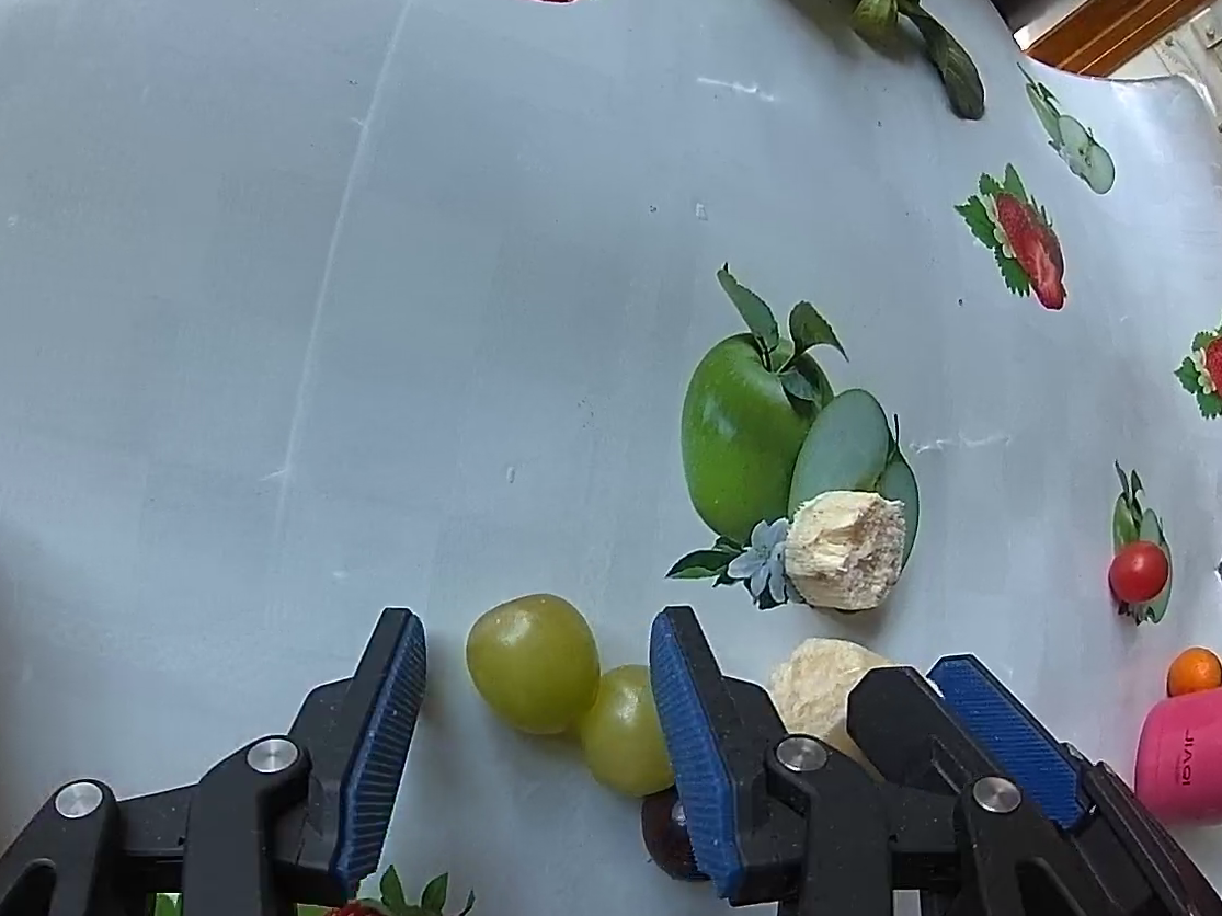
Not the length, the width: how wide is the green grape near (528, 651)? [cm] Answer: The green grape near (528, 651): about 2 centimetres.
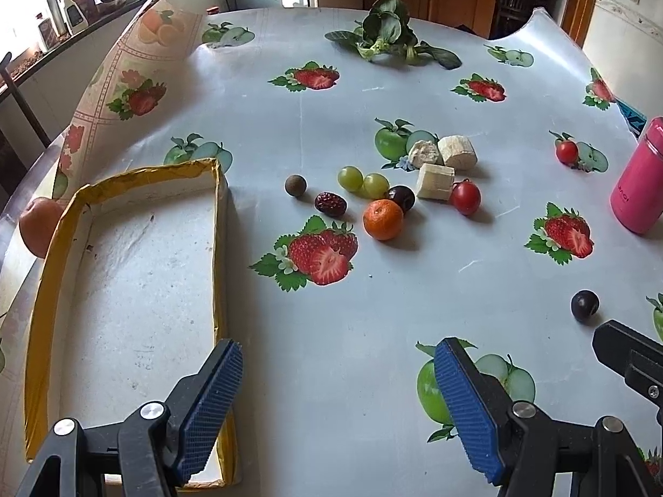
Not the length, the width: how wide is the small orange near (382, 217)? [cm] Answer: The small orange near (382, 217): about 3 centimetres.
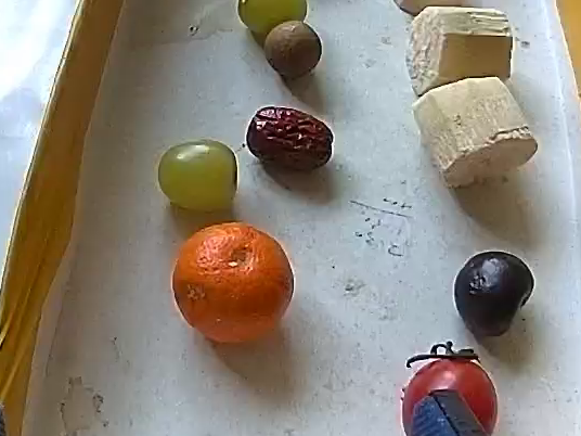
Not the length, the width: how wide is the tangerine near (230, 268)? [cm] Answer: The tangerine near (230, 268): about 4 centimetres.
